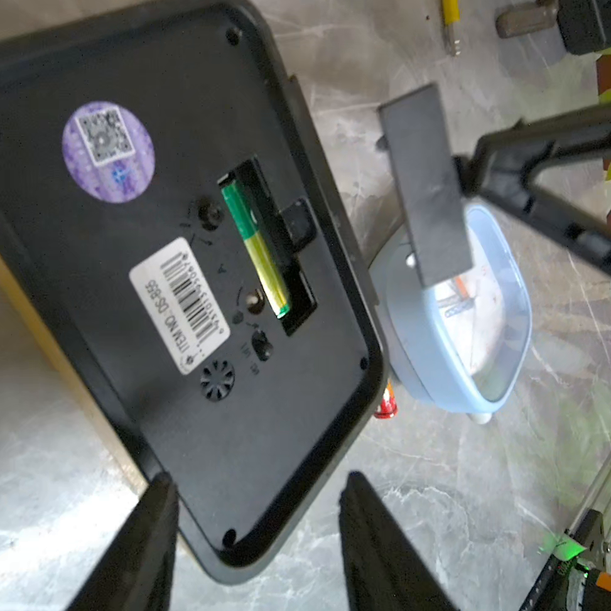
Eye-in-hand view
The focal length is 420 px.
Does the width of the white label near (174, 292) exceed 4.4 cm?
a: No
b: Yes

a

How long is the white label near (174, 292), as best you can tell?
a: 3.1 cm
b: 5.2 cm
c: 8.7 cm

a

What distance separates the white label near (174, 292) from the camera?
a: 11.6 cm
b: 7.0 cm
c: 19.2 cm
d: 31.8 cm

a

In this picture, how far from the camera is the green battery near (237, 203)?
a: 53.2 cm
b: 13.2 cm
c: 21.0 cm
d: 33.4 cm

b

